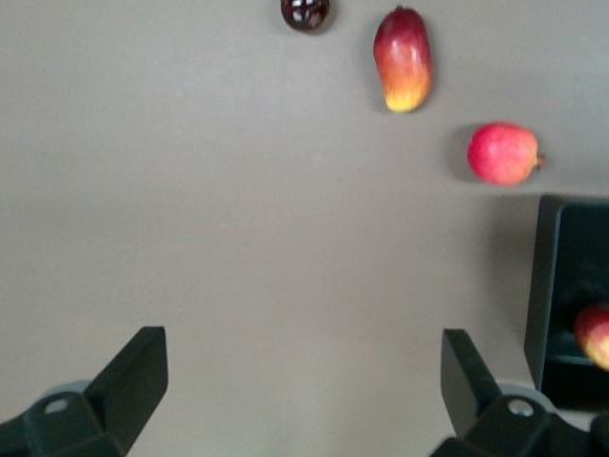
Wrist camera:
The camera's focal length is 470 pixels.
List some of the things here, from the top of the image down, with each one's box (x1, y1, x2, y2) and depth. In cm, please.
red apple: [374, 6, 433, 112], 53.9 cm
red apple: [468, 122, 545, 186], 52.7 cm

